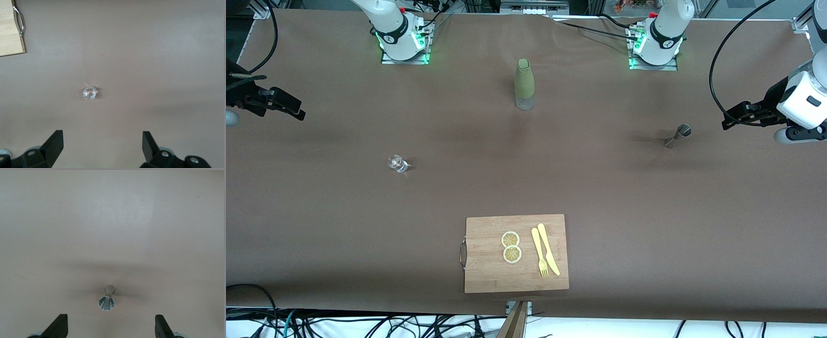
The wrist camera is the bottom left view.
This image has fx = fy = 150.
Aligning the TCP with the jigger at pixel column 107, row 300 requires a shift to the left.
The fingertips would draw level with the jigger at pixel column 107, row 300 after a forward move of 29.0 cm.
